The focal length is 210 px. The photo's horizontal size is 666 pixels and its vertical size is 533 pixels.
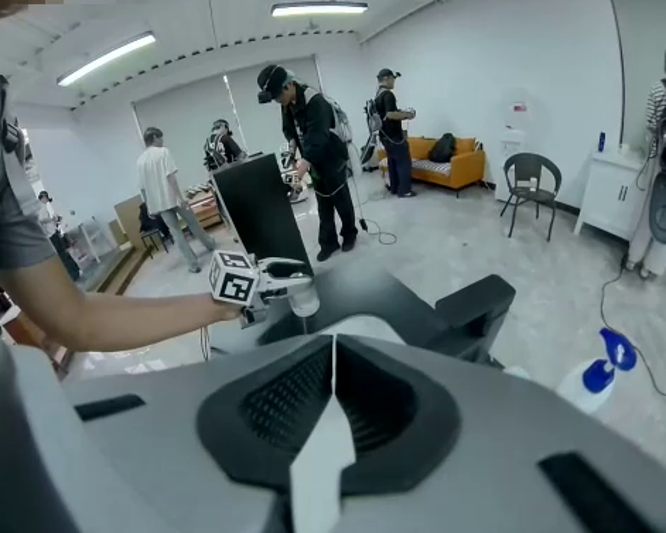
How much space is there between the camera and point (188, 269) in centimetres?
229.8

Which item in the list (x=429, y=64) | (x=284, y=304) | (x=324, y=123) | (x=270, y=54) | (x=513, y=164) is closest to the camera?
(x=284, y=304)

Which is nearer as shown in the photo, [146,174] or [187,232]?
[146,174]

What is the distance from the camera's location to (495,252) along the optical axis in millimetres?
1502

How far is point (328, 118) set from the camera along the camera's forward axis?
1210mm

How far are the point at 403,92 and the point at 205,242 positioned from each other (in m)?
3.778

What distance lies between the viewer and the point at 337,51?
2734 millimetres

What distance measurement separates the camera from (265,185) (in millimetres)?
1065

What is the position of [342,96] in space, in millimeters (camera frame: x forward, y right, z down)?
(3256, 177, -3165)

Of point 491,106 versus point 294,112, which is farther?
point 491,106

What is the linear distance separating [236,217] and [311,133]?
28.81 inches

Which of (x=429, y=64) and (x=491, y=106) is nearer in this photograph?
(x=491, y=106)

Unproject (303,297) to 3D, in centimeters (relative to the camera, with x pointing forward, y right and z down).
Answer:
(47.9, -6.6, 7.0)

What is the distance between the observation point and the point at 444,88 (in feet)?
6.842

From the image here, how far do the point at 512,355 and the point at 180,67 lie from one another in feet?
16.515

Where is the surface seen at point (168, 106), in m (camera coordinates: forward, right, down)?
(2.412, -2.759, -2.506)

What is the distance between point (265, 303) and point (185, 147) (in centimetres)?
398.3

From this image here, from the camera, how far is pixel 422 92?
2.428 meters

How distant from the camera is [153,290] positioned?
2.064 m

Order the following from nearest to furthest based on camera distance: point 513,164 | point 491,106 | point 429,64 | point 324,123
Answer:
point 324,123, point 513,164, point 491,106, point 429,64

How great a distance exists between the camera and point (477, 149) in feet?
7.118

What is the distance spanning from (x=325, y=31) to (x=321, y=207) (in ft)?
11.729

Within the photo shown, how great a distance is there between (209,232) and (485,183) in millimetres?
4089
